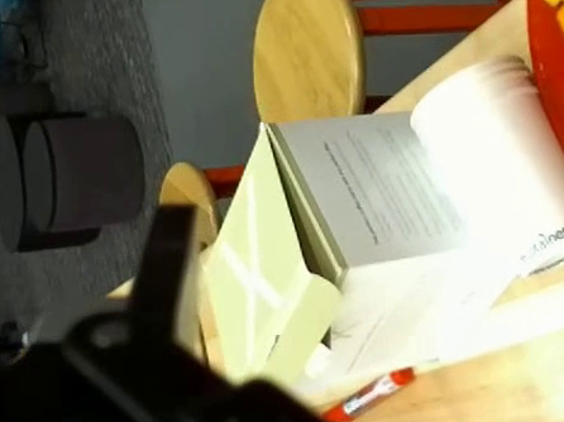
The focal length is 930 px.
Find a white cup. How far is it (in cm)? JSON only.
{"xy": [517, 191], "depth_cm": 52.3}
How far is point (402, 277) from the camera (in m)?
0.549
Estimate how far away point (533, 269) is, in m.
0.527
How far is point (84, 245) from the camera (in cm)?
501.5
